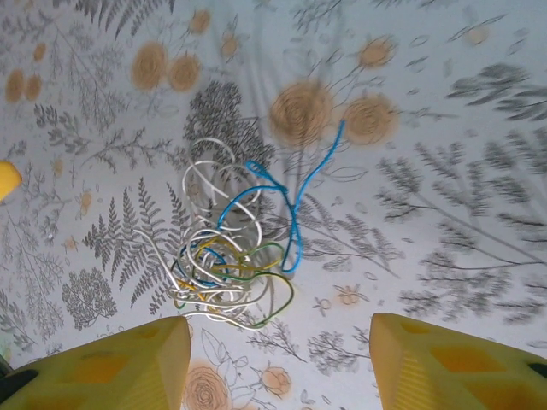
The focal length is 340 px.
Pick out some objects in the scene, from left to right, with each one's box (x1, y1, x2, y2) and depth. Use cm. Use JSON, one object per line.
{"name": "yellow object", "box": [0, 161, 22, 201], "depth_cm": 21.6}
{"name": "tangled wire bundle", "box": [135, 121, 344, 330], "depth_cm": 20.8}

